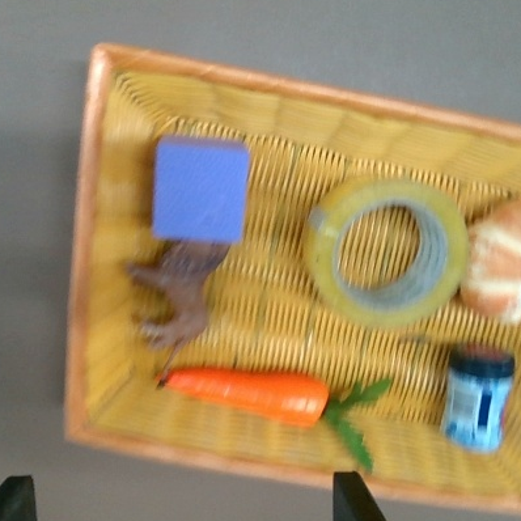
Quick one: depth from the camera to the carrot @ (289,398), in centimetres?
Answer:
That's 41.1 cm.
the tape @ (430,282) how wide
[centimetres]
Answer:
Something like 11.4 cm.
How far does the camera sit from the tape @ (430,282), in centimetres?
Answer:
Maybe 36.8 cm.
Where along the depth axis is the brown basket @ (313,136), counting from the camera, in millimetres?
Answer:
I'd estimate 364 mm.
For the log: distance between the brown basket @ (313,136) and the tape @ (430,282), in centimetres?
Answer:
Best guess: 13.5 cm.
